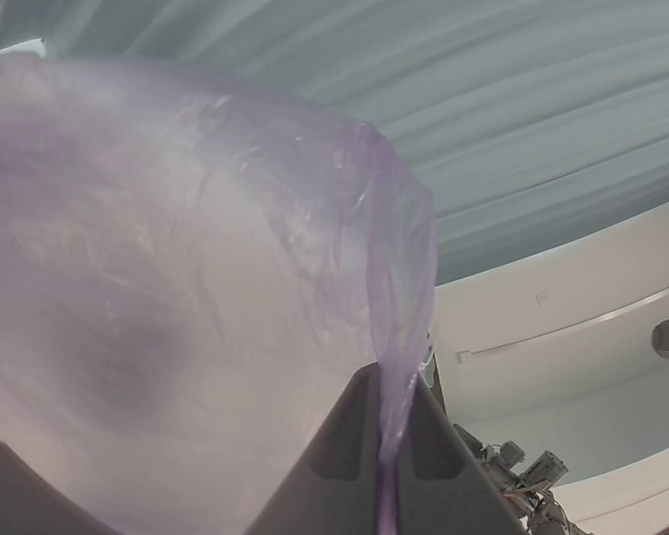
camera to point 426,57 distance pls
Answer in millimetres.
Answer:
Around 498 millimetres.
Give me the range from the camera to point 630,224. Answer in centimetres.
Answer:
129.9 centimetres or so.
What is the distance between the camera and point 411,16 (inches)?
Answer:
It's roughly 14.6 inches from the lens.
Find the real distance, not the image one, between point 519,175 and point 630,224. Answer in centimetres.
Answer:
Roughly 143.0 centimetres in a straight line.
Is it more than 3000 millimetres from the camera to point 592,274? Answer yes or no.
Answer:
No
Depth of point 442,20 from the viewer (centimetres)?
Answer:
About 35.7 centimetres.
